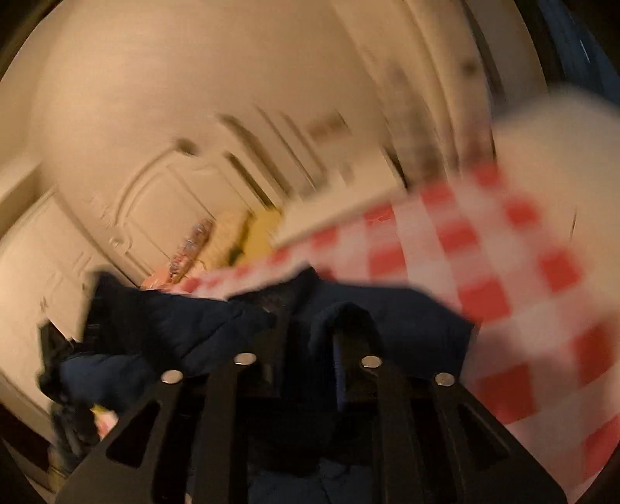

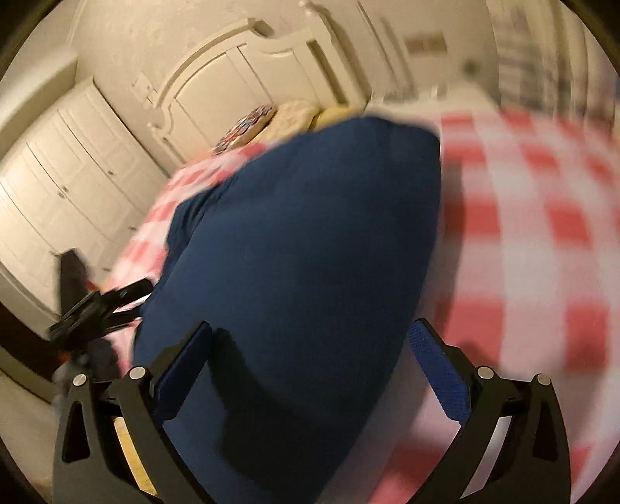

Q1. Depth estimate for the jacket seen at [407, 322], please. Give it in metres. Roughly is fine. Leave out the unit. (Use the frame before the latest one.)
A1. 0.22

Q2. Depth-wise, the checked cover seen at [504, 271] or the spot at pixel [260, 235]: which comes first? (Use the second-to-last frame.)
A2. checked cover seen at [504, 271]

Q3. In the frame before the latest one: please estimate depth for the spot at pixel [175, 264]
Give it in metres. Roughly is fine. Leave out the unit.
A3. 1.06

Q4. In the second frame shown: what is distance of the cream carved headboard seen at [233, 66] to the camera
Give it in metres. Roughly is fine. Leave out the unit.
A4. 0.88

